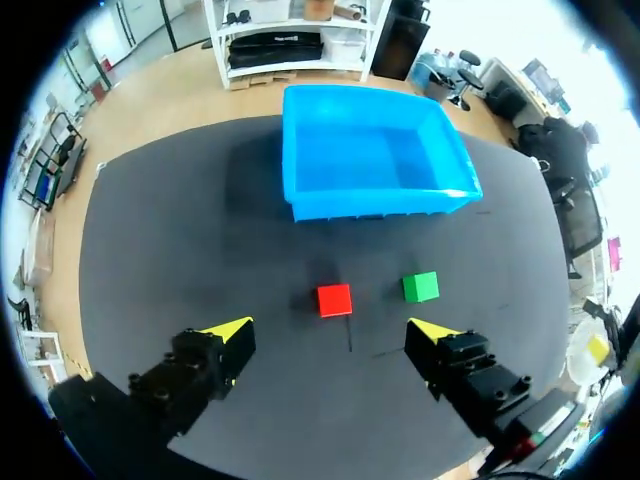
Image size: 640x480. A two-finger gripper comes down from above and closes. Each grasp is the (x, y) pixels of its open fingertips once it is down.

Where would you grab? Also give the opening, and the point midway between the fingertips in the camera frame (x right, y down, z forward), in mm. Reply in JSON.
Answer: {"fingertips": [[410, 319], [421, 255]], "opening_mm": 78, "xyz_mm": [102, 50, 230]}

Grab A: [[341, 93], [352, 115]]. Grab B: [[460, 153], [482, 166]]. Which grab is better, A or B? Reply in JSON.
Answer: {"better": "A", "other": "misses"}

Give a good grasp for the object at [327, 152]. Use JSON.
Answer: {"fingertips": [[381, 187], [382, 223]]}

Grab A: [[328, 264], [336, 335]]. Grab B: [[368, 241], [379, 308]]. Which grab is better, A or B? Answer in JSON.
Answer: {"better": "A", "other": "misses"}

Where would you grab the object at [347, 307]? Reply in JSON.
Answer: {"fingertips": [[307, 303], [356, 296]]}

